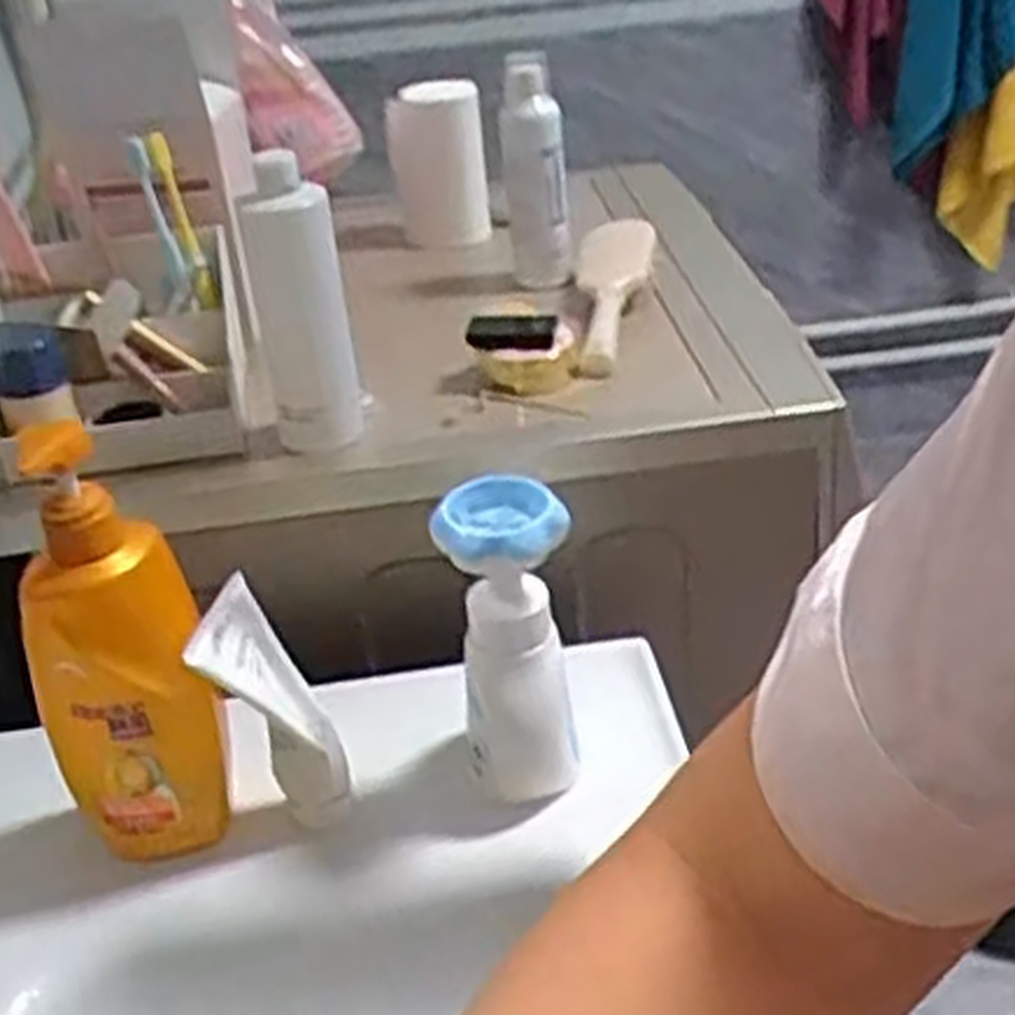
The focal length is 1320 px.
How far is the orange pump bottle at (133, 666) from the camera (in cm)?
72.2
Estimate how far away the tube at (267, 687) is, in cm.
77.0
